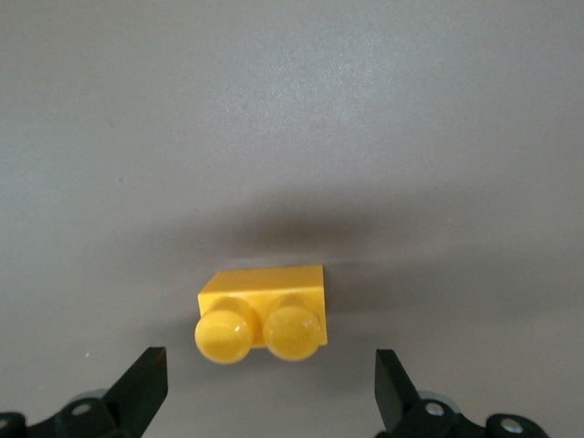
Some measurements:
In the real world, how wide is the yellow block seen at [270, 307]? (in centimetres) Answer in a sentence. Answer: I'd put it at 5.8 centimetres.
